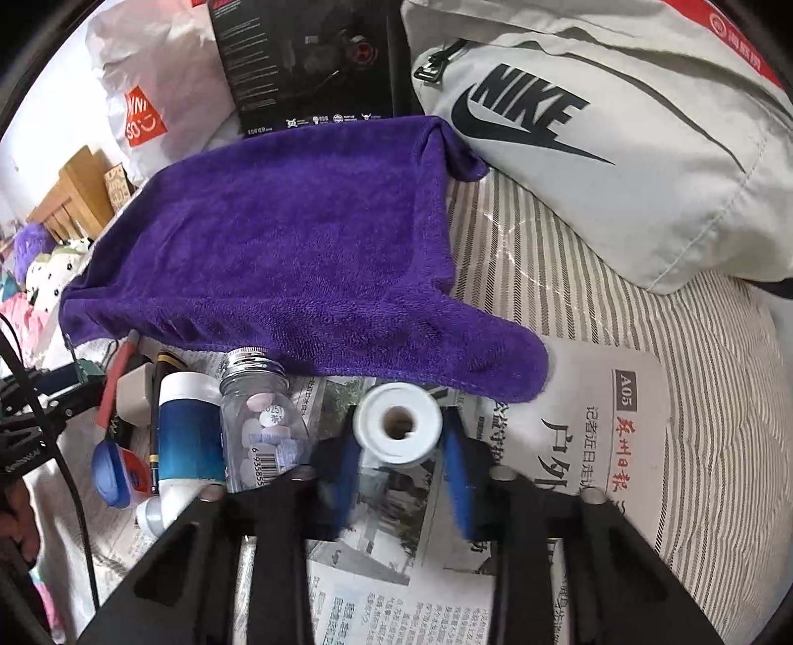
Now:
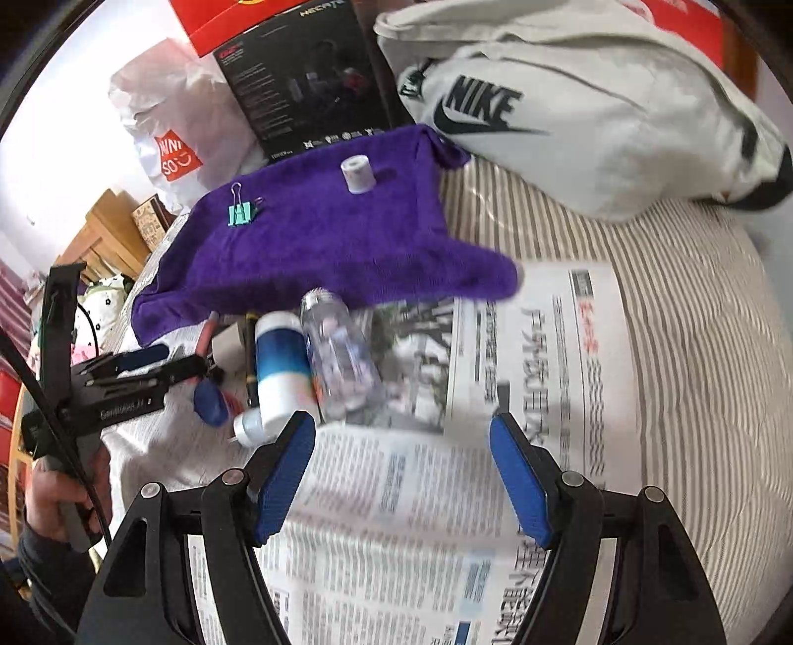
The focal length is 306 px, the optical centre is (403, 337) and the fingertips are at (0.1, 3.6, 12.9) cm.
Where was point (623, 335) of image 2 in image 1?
[661, 467]
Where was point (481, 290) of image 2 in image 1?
[491, 386]
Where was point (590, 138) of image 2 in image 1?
[669, 185]
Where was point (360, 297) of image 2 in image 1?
[308, 363]
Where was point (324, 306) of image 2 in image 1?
[251, 378]
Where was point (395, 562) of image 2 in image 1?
out of view
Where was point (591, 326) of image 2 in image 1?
[627, 455]
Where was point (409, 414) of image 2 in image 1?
[363, 553]
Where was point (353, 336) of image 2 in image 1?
[291, 426]
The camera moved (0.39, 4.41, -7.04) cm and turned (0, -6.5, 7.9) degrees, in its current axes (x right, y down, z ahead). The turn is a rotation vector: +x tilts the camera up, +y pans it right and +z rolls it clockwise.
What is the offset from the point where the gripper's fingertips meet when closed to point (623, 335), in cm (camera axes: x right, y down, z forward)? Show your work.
In image 1: (661, 467)
Lens distortion: too large to triangulate
Depth by eye ~ 15.2 cm
Right of the camera ~ 13.5 cm
Down from the camera ~ -0.2 cm
Offset = (right, down, depth) - fingertips = (13.5, -0.2, 15.2) - (0.1, 3.6, 12.9) = (13.4, -3.8, 2.3) cm
Between the fingers? no
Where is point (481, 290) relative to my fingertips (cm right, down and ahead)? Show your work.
In image 1: (491, 386)
Lens distortion: small
With the camera's turn undone = (491, 386) rotated by (0, 6.5, -7.9) degrees = (536, 373)
Disparity in y = 373 - 290 = 83 px
Pixels from centre = 373 - 337 = 36 px
Depth = (focal length * move down - pixels from centre * move ahead) / disparity = (306 * 4.41 - 36 * (-7.04)) / 83 = (1349.46 - (-253.44)) / 83 = 1602.9 / 83 = 19.3 cm
Right of the camera ~ 5.1 cm
Down from the camera ~ -3.1 cm
Offset = (right, down, depth) - fingertips = (5.1, -3.1, 19.3) - (0.1, 3.6, 12.9) = (5.0, -6.7, 6.4) cm
Between the fingers? no
